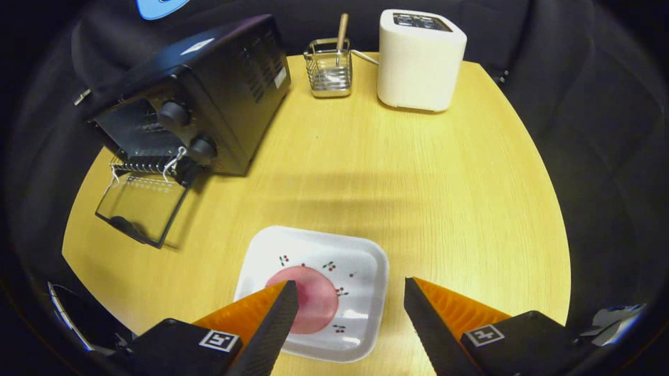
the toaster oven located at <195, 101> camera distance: 19 cm
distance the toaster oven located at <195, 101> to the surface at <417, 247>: 29 cm
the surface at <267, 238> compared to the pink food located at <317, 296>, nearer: the pink food located at <317, 296>
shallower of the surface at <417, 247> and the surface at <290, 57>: the surface at <417, 247>
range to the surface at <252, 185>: 31 cm
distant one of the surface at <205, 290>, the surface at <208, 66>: the surface at <205, 290>
